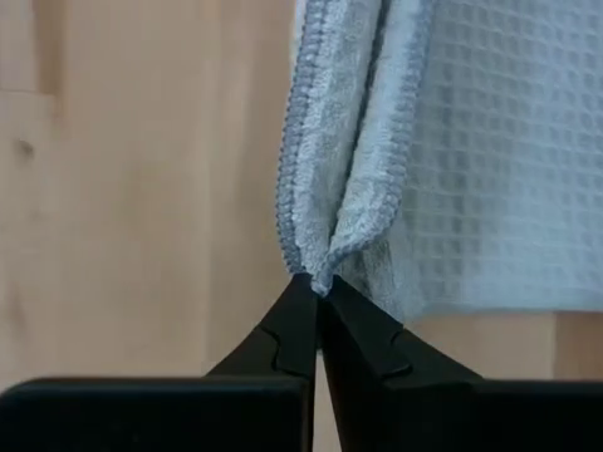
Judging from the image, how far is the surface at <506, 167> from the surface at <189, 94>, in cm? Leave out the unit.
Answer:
10.3
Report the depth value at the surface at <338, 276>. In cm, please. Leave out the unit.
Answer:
10.4
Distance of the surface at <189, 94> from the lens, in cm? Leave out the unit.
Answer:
11.1
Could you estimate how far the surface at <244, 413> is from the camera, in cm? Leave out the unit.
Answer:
3.4
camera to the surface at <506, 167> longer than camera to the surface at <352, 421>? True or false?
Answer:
True.
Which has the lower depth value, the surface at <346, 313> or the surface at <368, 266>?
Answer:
surface at <346, 313>
